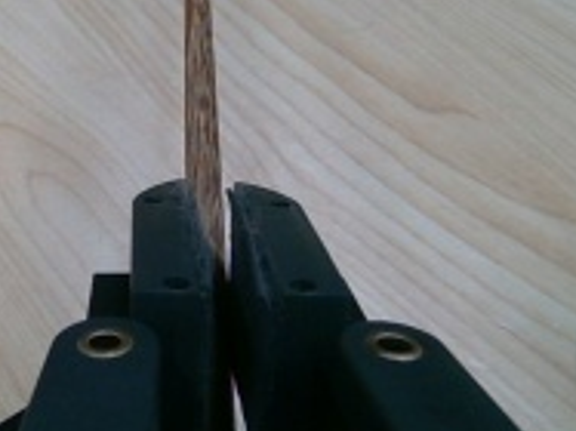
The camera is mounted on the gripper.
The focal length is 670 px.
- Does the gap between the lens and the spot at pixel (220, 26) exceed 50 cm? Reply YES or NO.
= NO
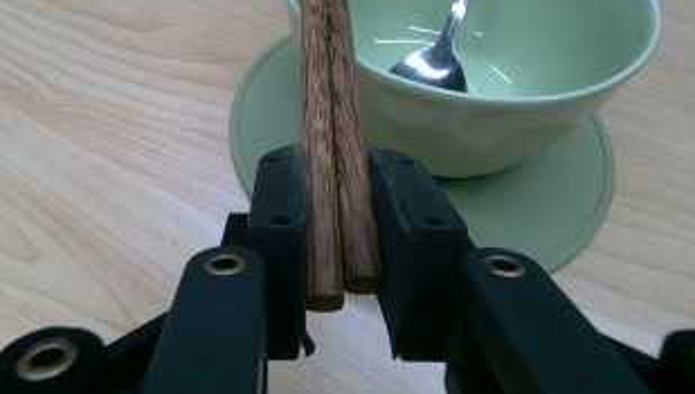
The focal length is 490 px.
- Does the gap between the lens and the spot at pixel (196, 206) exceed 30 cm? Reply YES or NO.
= NO
